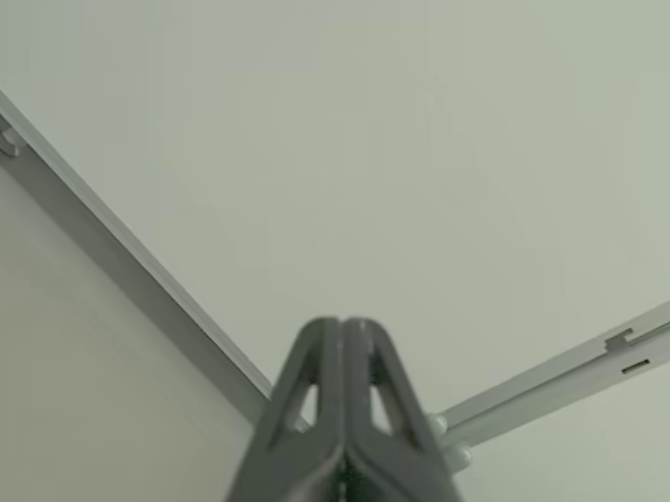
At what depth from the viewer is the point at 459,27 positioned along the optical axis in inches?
28.68

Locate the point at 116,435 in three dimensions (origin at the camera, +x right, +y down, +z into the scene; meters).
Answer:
(-0.234, 0.198, 0.771)

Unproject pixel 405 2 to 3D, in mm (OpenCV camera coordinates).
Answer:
(67, -237, 720)

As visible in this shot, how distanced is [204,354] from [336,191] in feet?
1.043

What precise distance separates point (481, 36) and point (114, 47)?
0.367m

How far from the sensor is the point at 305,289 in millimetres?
875

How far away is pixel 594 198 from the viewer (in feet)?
2.638

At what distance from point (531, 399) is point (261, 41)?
0.547 meters

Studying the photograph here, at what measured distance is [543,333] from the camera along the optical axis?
2.907ft

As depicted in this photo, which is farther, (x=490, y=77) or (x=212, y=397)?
(x=212, y=397)

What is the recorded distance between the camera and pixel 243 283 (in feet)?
2.873

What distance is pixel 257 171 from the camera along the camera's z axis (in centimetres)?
80.8

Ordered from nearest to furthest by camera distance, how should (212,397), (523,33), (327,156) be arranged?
(523,33) < (327,156) < (212,397)

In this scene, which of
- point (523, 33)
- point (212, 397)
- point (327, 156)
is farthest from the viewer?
point (212, 397)

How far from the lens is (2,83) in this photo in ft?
2.550

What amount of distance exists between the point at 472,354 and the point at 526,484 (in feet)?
0.774

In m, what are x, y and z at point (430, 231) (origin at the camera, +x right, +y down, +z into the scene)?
(0.108, -0.021, 0.832)

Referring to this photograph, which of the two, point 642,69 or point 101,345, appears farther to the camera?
point 101,345

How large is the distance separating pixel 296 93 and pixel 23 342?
37.6cm

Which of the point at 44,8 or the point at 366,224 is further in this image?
the point at 366,224

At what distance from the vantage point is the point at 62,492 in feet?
2.203

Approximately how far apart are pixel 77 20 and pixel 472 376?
0.609 m

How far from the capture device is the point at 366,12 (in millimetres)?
726
